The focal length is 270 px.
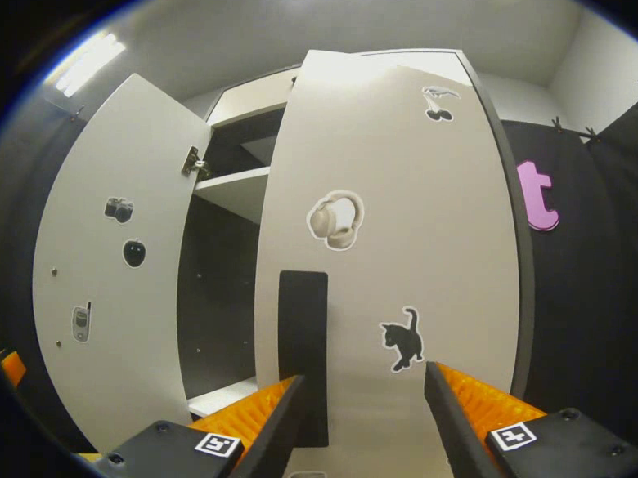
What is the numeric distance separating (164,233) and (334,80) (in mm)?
369

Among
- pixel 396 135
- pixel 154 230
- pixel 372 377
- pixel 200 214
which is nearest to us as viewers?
pixel 372 377

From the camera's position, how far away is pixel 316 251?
256 millimetres

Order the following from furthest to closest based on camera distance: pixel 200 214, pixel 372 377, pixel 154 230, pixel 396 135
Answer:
pixel 200 214 → pixel 154 230 → pixel 396 135 → pixel 372 377

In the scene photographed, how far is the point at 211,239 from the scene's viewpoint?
0.504 metres

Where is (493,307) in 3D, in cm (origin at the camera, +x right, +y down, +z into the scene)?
(16.9, 7.4, 20.5)

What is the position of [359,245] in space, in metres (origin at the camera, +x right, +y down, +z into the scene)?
(0.039, 0.007, 0.251)

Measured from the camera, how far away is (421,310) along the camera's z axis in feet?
0.728

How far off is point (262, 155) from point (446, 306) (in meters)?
0.585

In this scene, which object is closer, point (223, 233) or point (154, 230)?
point (154, 230)

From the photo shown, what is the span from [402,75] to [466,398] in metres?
0.443

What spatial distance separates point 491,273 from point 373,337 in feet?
0.457

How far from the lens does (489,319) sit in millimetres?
202

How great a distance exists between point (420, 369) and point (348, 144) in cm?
28.5

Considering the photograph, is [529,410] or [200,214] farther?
[200,214]

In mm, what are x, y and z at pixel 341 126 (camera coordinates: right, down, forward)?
(23, -158, 294)

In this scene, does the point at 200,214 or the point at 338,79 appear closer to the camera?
the point at 338,79

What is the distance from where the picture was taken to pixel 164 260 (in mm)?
371

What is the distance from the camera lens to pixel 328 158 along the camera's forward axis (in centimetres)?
28.2

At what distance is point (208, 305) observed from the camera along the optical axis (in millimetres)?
480

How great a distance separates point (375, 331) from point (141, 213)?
0.362 m

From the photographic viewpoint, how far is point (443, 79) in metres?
0.303

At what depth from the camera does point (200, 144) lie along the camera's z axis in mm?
437
